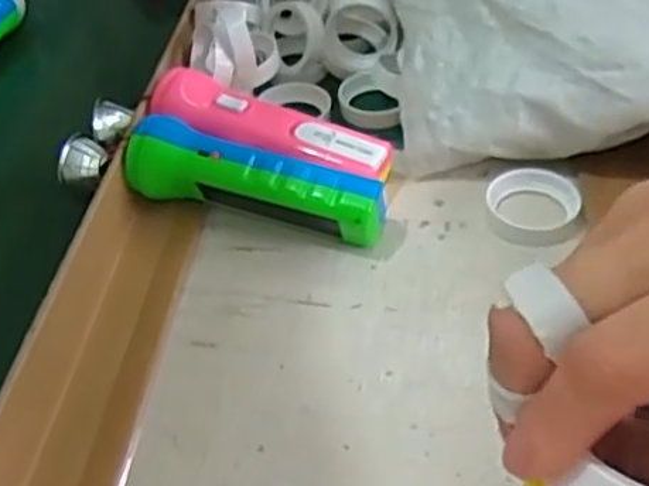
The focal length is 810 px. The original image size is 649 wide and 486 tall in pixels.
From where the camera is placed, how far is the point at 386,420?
1.304 ft

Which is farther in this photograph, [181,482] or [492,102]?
[492,102]

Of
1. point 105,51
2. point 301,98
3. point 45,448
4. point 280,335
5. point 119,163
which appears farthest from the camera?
point 105,51

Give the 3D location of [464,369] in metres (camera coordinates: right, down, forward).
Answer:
(0.071, 0.064, 0.415)

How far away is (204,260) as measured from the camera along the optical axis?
1.592 ft

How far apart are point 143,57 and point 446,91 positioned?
860 millimetres

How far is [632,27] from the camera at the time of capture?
0.47 m

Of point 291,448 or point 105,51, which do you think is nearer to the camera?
point 291,448

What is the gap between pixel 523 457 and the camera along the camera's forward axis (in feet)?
0.65

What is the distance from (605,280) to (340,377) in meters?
0.24

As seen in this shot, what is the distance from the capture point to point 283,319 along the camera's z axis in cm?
44.8

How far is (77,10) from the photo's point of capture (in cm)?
118.0

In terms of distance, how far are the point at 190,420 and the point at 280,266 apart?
114 millimetres

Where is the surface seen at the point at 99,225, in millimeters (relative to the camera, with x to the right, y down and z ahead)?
(-129, -10, 462)

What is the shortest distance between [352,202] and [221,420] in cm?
14.3

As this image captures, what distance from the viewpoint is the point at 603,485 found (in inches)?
7.47

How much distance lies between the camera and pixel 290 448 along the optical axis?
0.39 m

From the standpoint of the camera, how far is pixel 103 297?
0.43m

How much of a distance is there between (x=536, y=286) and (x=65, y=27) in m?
1.13

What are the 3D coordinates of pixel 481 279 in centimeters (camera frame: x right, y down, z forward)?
(8.8, 2.0, 45.8)

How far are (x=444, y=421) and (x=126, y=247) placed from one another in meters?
0.20

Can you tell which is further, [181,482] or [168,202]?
[168,202]

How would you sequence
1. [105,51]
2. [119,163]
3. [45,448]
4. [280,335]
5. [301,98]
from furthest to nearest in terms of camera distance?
[105,51] → [301,98] → [119,163] → [280,335] → [45,448]
